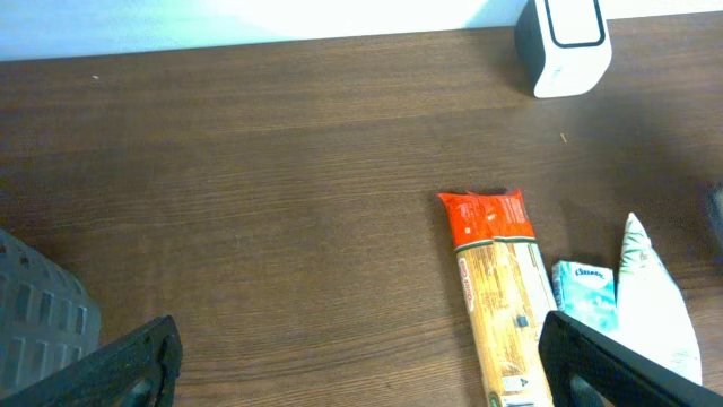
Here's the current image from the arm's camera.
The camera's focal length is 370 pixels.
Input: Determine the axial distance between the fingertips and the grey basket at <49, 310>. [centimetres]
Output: 12.1 centimetres.
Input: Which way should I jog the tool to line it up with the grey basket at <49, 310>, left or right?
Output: Left.
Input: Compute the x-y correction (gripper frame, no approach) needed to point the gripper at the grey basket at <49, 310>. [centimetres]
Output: Left by 21.6 centimetres / down by 10.4 centimetres.
